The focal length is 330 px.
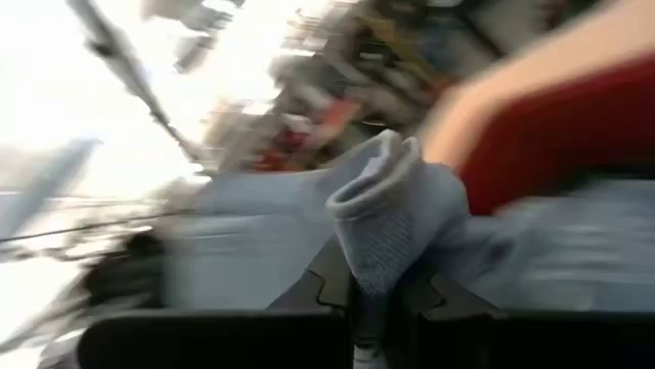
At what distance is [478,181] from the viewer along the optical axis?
0.45 meters

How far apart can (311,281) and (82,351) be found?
0.133 feet

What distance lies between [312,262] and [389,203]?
0.02 metres

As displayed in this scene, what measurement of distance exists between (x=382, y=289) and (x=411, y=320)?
12 mm

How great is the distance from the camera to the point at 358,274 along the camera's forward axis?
0.256 feet

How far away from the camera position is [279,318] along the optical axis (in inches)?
1.38

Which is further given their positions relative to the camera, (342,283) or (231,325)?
(342,283)

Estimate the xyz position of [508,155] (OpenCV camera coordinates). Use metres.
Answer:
(0.239, -0.042, 0.446)

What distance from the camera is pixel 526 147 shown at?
1.459ft

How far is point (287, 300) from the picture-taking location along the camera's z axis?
0.201ft

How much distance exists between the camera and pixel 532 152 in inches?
17.53

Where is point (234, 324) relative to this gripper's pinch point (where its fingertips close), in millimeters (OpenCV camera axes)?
(-21, -4, -75)

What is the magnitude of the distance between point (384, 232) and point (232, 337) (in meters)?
0.05

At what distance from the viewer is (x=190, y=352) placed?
1.36 inches

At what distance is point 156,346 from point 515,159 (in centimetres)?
49.4

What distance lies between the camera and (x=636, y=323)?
0.03 metres

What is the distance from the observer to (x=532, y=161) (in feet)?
1.46

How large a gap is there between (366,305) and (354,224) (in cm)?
1.9

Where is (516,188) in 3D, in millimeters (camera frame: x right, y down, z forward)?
(250, 2, 445)

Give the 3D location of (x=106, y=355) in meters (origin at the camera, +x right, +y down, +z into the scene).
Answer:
(-0.024, 0.018, 0.035)

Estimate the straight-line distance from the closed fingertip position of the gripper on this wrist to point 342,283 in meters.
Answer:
0.04

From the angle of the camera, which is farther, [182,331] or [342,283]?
[342,283]
